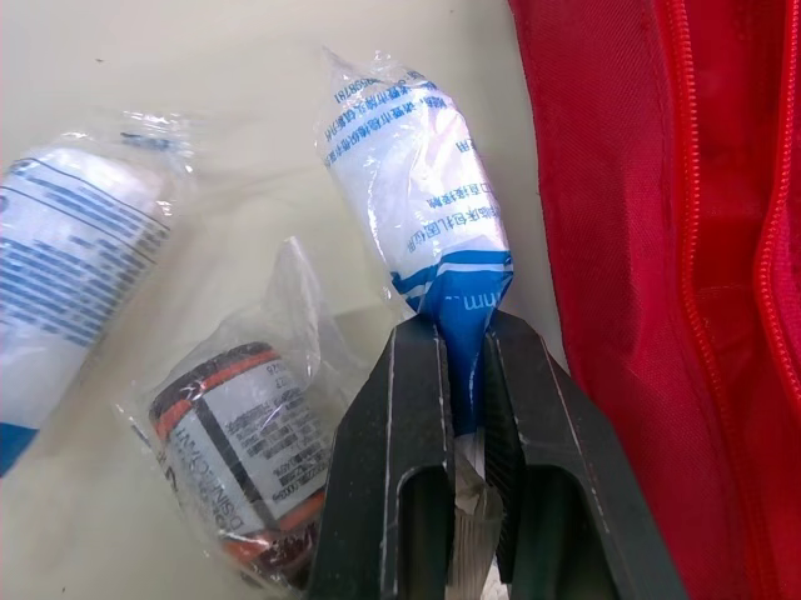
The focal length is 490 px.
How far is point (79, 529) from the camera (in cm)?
10.4
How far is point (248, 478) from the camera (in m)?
0.093
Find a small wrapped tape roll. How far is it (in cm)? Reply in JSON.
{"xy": [239, 438], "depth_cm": 9.5}
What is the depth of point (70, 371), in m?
0.102
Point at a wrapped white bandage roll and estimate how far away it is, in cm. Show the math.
Position in the image: (419, 188)
Endpoints: (380, 257), (496, 200)
Size in the image = √((496 − 380)² + (257 − 200)²) = 129 px
True size ≈ 2.3 cm
Distance from the camera = focal length × true size / size in the image = 490 × 2.3 / 129 = 8.7 cm
